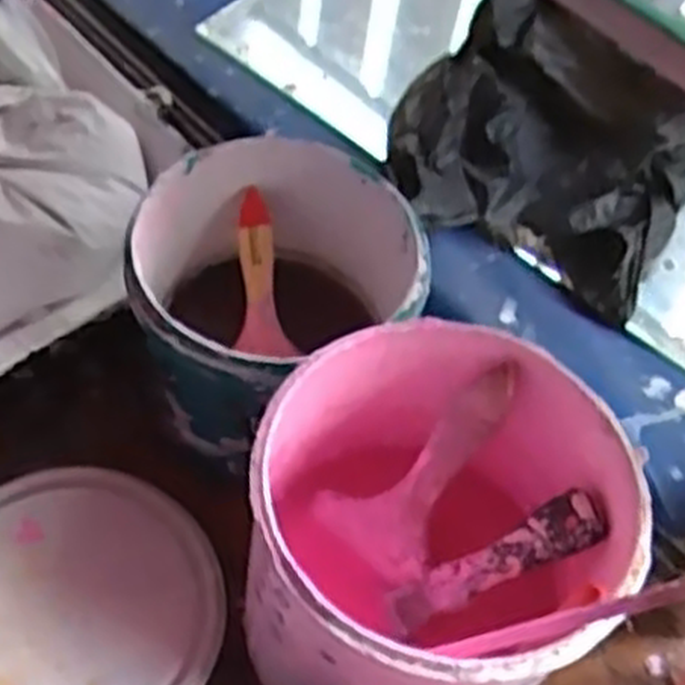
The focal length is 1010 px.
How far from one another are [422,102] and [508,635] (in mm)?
447

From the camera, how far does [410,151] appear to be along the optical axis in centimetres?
74.9

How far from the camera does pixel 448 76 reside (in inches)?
30.91

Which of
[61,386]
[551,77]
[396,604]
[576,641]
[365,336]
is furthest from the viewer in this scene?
[551,77]

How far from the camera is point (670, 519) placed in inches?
24.01

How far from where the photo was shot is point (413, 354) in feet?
1.734

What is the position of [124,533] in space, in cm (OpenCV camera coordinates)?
(-13.7, 12.0, 62.4)

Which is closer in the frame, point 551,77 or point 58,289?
point 58,289

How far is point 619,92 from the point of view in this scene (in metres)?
0.785

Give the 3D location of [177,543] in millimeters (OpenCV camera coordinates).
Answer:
(-103, 126, 625)

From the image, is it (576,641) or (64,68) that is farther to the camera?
(64,68)

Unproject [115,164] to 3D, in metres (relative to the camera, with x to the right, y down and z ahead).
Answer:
(-0.165, -0.129, 0.734)

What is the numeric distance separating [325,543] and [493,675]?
17.8 centimetres

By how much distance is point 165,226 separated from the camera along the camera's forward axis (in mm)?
612

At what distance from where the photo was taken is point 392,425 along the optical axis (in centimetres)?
58.8

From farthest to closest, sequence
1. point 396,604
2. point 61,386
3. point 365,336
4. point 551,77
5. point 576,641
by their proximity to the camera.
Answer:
point 551,77 > point 61,386 > point 396,604 > point 365,336 > point 576,641

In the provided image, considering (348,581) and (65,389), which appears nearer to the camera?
(348,581)

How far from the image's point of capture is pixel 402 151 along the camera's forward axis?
2.462 ft

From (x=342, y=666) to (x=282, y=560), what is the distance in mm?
56

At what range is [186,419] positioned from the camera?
614 mm

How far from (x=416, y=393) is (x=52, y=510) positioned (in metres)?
0.243

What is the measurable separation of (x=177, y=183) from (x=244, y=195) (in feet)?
0.166

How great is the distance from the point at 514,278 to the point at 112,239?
28.4 centimetres
